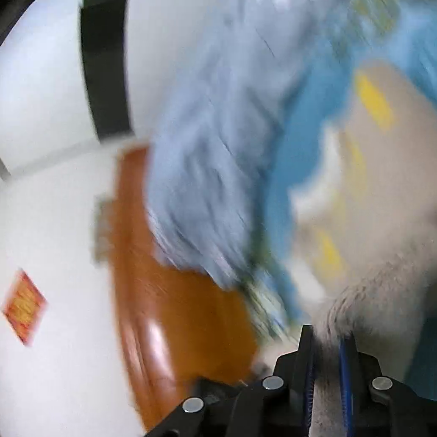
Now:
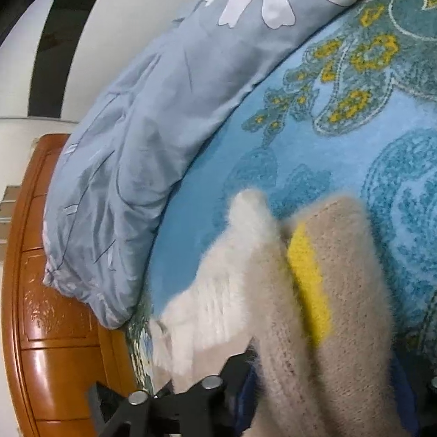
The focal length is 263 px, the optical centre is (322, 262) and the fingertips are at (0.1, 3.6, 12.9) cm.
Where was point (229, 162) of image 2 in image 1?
[320, 94]
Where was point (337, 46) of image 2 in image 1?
out of view
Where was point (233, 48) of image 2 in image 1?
[292, 21]
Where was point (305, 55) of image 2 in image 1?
[349, 10]
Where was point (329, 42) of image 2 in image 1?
out of view
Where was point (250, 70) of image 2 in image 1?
[314, 31]
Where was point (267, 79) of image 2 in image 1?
[329, 33]
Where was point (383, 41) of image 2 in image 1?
out of view
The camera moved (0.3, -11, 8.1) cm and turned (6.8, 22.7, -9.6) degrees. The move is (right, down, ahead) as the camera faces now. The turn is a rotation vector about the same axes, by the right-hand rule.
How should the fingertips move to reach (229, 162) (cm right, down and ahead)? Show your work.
Match in image 1: (320, 94)
Lens distortion: too large to triangulate
Depth by eye ≈ 24.0 cm
Right of the camera ≈ -9.4 cm
Down from the camera ≈ -10.0 cm
From the fingertips = (right, down, depth) − fingertips = (-9.4, -10.0, 24.0) − (0.1, 3.6, 12.9) = (-9.5, -13.6, 11.1) cm
Between the fingers? no
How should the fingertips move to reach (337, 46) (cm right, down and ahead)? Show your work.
Match in image 1: out of view, so can't triangulate
Depth by eye ≈ 15.4 cm
Right of the camera ≈ 1.2 cm
Down from the camera ≈ -16.9 cm
From the fingertips = (right, down, depth) − fingertips = (1.2, -16.9, 15.4) − (0.1, 3.6, 12.9) = (1.1, -20.5, 2.5) cm
Between the fingers? no
